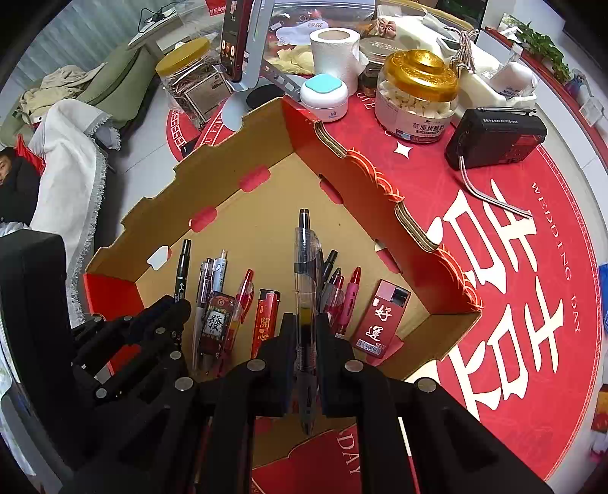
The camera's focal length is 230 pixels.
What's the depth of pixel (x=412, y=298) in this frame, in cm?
21.2

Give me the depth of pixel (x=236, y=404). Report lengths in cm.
5.8

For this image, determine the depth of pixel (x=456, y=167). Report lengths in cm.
22.7

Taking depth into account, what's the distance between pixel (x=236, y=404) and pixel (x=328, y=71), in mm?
344

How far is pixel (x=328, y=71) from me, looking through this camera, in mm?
235

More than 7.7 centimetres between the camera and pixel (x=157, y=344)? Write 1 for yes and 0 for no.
1

